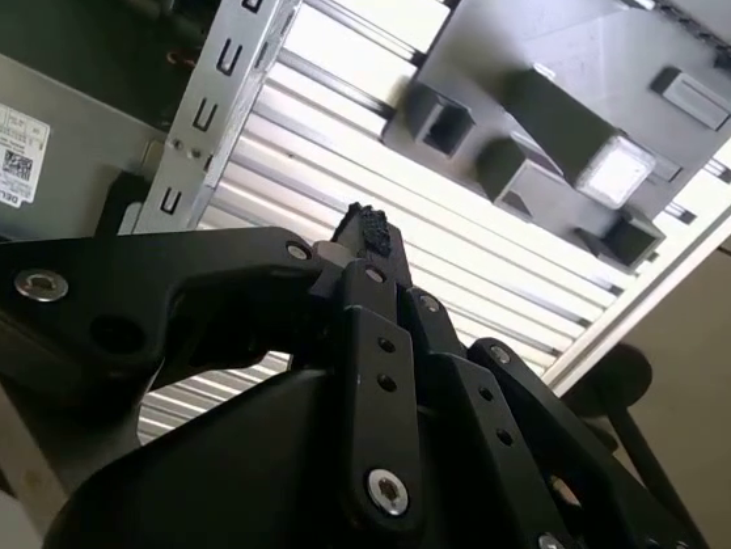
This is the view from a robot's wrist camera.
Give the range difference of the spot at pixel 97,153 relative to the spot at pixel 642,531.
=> 4.6 inches
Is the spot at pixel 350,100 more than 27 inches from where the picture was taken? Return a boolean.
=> False
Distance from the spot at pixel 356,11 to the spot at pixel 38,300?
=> 11.8 inches
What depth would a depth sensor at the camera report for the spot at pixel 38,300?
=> 2.6 inches
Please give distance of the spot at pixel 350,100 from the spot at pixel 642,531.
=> 12.2 inches
